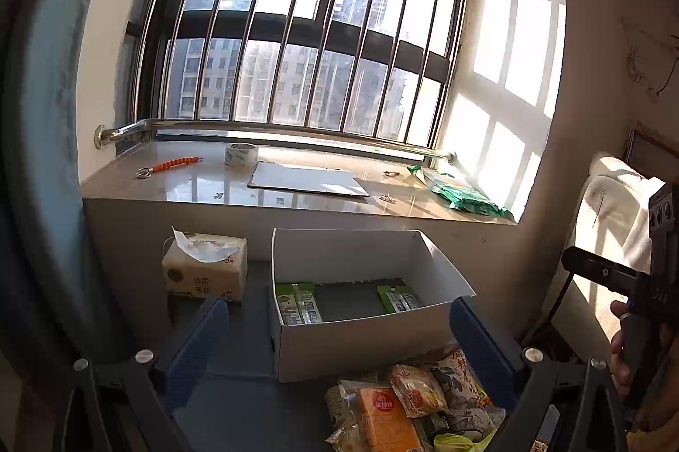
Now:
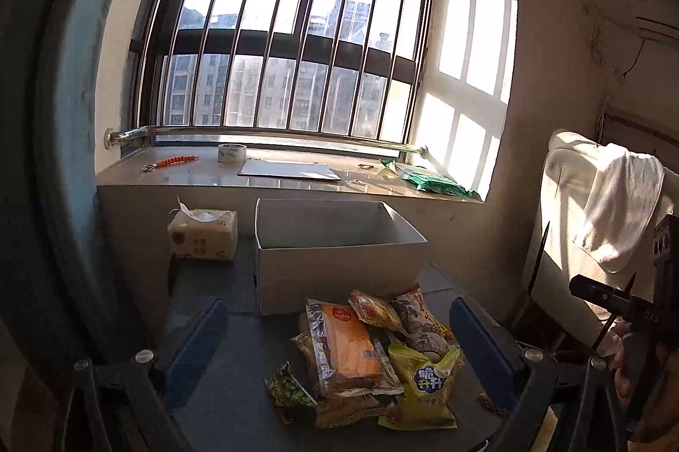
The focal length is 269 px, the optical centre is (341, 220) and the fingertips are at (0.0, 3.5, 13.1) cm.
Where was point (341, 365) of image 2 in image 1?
out of view
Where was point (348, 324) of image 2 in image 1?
[390, 416]
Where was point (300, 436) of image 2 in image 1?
out of view
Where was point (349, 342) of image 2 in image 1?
[392, 439]
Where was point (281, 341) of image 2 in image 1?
[302, 415]
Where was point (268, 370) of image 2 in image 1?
out of view
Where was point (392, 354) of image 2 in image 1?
[438, 446]
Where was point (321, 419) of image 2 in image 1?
out of view
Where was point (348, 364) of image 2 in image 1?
out of view
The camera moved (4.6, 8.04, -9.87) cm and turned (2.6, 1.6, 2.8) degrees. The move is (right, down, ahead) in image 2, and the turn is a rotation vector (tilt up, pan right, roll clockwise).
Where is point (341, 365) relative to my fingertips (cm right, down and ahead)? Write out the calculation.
Same point in image 1: out of view, so can't triangulate
Depth ~ 23.7 cm
Right of the camera ~ 0.0 cm
Down from the camera ~ 14.3 cm
From the fingertips = (right, down, depth) - fingertips = (0.0, 14.3, 23.7) - (0.0, 3.5, 13.1) = (0.0, 10.8, 10.6) cm
Would closing now pinch that exact spot? no
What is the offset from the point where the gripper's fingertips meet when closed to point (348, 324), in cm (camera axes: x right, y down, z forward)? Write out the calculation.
Same point in image 1: (390, 416)
Lens distortion: too large to triangulate
Depth ~ 30.7 cm
Right of the camera ~ 0.8 cm
Down from the camera ~ 12.6 cm
From the fingertips = (right, down, depth) - fingertips = (0.8, 12.6, 30.7) - (0.0, 3.5, 13.1) = (0.8, 9.1, 17.6) cm
Would closing now pinch that exact spot? no
